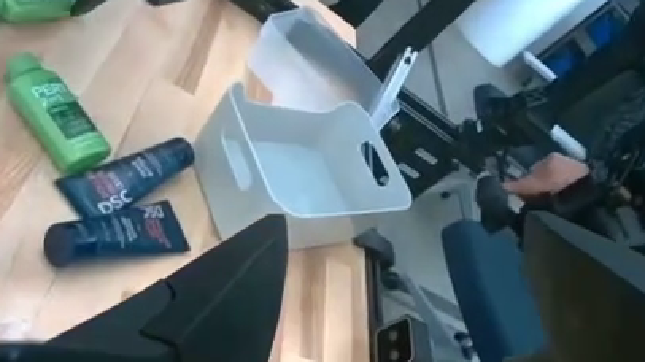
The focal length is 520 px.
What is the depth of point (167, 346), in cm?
5.6
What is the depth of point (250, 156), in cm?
41.0
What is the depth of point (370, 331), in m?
0.495
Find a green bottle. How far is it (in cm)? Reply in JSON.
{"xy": [42, 99], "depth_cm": 37.1}
